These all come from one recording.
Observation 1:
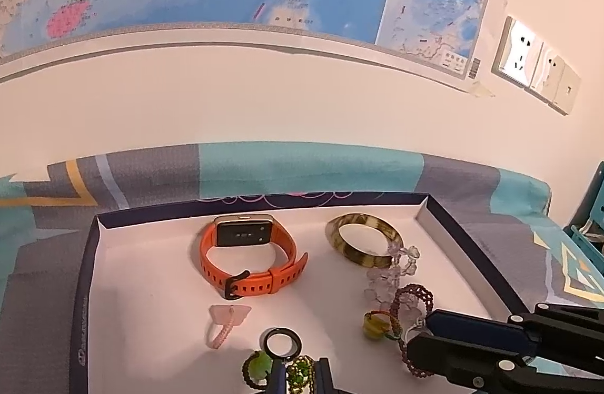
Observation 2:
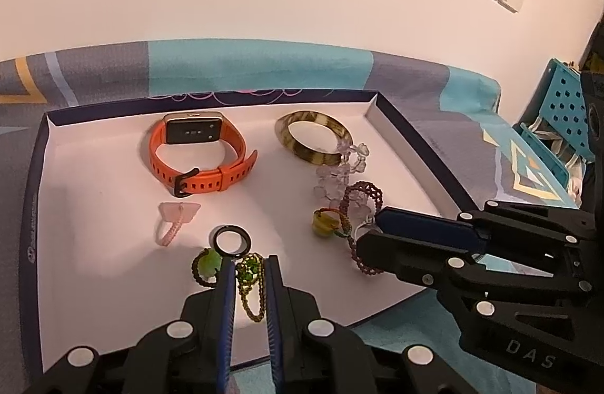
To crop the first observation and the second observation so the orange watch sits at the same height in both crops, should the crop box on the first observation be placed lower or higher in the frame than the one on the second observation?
lower

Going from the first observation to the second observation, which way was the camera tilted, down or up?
down

